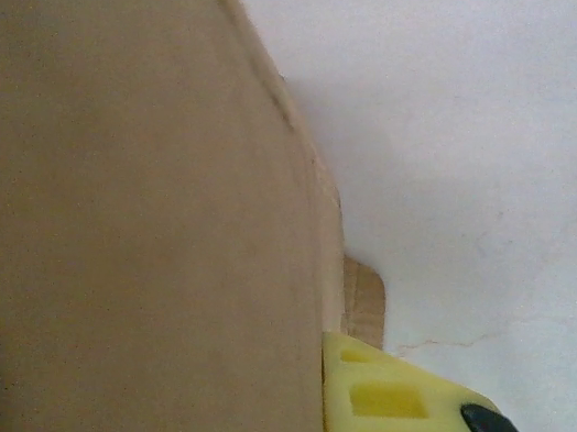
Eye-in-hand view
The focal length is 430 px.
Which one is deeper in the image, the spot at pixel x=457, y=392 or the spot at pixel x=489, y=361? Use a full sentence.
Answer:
Between the spot at pixel x=489, y=361 and the spot at pixel x=457, y=392, the greater distance from the camera belongs to the spot at pixel x=489, y=361.
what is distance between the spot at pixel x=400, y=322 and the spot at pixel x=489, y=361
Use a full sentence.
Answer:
The Euclidean distance from the spot at pixel x=400, y=322 to the spot at pixel x=489, y=361 measures 3.0 centimeters.
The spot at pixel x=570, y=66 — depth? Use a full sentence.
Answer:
The camera is separated from the spot at pixel x=570, y=66 by 12.8 centimeters.
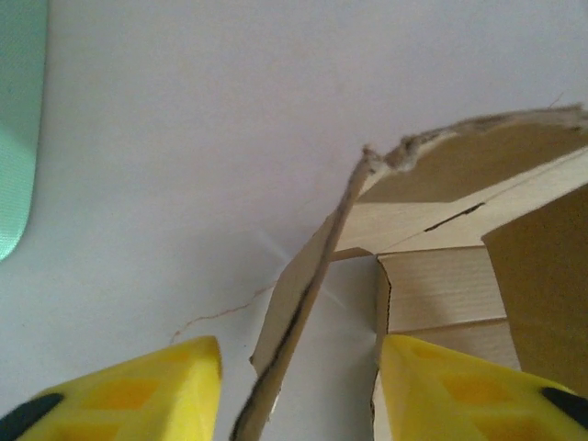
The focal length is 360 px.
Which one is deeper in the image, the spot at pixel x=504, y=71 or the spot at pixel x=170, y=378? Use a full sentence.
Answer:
Between the spot at pixel x=170, y=378 and the spot at pixel x=504, y=71, the greater distance from the camera belongs to the spot at pixel x=504, y=71.
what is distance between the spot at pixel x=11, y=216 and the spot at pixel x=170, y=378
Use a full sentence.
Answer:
The Euclidean distance from the spot at pixel x=11, y=216 to the spot at pixel x=170, y=378 measures 13.3 centimeters.
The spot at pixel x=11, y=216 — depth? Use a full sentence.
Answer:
The camera is separated from the spot at pixel x=11, y=216 by 15.4 centimeters.
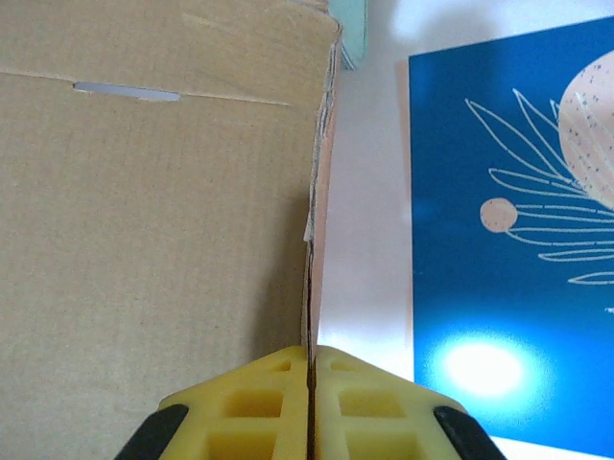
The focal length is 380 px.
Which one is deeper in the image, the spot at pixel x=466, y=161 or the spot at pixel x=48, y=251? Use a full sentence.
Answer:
Between the spot at pixel x=48, y=251 and the spot at pixel x=466, y=161, the greater distance from the camera belongs to the spot at pixel x=466, y=161.
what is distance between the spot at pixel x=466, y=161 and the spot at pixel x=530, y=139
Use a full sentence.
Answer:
The Euclidean distance from the spot at pixel x=466, y=161 to the spot at pixel x=530, y=139 measures 6.4 centimeters.
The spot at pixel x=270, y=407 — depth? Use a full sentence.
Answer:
The camera is separated from the spot at pixel x=270, y=407 by 7.3 centimeters.
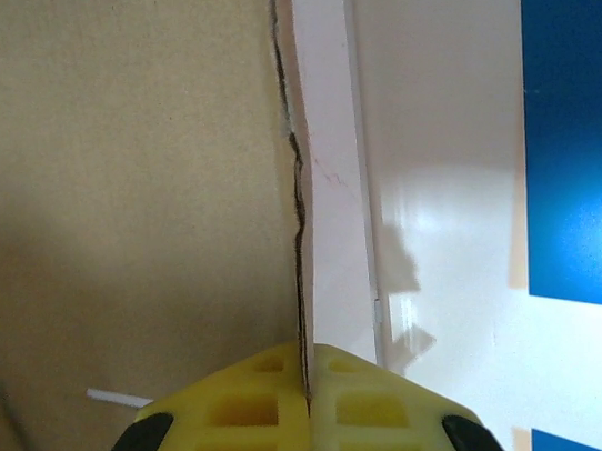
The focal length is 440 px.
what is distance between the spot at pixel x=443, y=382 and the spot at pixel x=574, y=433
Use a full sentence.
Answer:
The Euclidean distance from the spot at pixel x=443, y=382 to the spot at pixel x=574, y=433 measures 11.3 centimeters.
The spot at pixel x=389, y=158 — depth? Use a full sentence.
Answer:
The camera is separated from the spot at pixel x=389, y=158 by 42.0 centimeters.
